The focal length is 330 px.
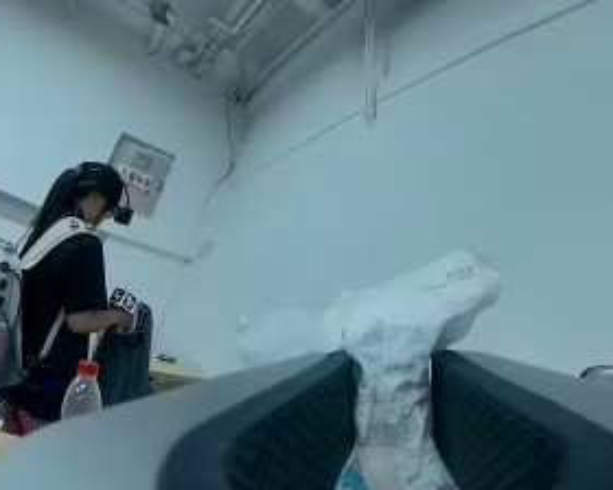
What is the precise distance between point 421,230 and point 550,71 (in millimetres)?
678

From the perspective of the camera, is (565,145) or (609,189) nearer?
(609,189)

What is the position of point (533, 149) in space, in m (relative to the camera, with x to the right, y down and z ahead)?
(0.631, -0.259, 0.759)

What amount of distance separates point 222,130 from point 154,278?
1421 mm

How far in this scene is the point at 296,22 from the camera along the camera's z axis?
2.245 metres

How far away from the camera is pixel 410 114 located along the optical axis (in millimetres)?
1236

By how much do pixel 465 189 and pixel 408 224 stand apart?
239mm

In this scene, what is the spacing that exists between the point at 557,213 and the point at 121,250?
2.749 metres

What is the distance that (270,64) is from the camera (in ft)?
8.667

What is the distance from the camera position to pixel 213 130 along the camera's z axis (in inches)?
116.26

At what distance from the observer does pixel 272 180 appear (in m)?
2.142

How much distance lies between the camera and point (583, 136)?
0.637 meters

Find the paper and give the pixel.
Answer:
(399, 390)

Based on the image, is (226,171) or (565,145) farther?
(226,171)

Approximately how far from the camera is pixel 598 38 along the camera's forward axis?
61.3 centimetres

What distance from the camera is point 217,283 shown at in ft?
7.802

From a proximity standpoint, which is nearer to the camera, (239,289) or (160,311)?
(239,289)

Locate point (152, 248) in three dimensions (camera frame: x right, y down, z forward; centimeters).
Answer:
(-122.0, 4.6, 264.6)
